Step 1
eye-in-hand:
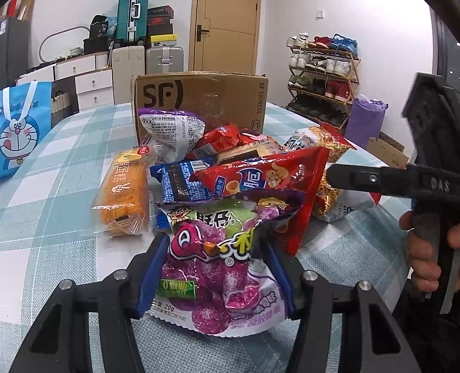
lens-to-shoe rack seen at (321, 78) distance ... 1.853 m
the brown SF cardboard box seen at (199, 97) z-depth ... 0.297 m
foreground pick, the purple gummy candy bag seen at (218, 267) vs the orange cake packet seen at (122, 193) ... The purple gummy candy bag
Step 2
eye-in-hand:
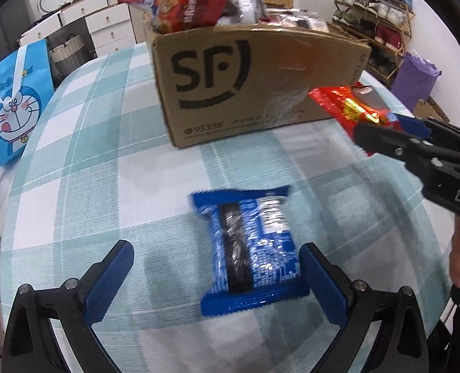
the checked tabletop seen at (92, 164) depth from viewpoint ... 0.198 m
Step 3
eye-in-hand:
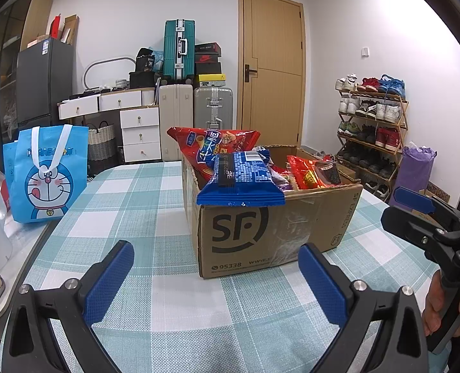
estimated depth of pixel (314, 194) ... 0.227 m
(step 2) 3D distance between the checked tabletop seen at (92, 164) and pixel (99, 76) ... 0.297 m
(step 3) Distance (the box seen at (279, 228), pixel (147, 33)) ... 2.677 m
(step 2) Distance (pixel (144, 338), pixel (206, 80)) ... 0.218 m
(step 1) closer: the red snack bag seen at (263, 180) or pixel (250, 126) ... The red snack bag seen at (263, 180)
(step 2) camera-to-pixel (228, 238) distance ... 0.128 m
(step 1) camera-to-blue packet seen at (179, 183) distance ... 0.199 m
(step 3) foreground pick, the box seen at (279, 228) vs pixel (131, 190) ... The box seen at (279, 228)
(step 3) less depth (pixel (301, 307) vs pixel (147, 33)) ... Pixel (301, 307)
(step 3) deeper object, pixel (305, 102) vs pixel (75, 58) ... Pixel (305, 102)
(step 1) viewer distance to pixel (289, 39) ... 1.801 m
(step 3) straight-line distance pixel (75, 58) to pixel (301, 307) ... 3.010 m
